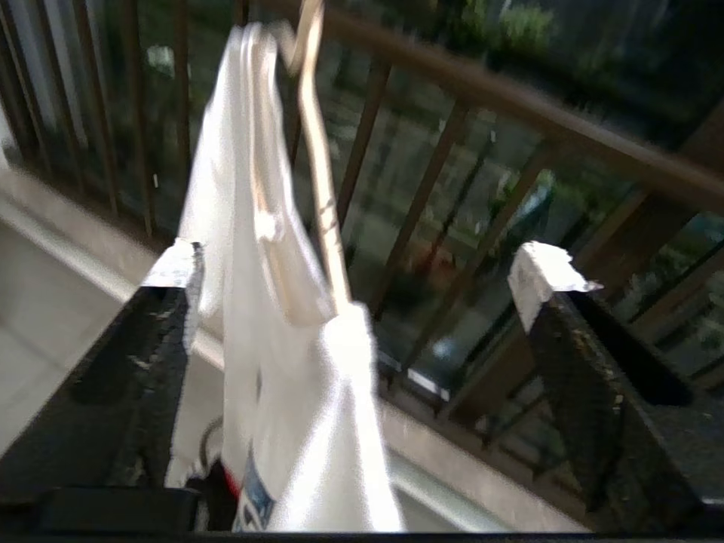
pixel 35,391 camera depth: 1316 mm
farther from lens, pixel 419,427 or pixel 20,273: pixel 20,273
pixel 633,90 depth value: 636 mm
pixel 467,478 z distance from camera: 1105 mm
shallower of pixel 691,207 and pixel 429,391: pixel 691,207
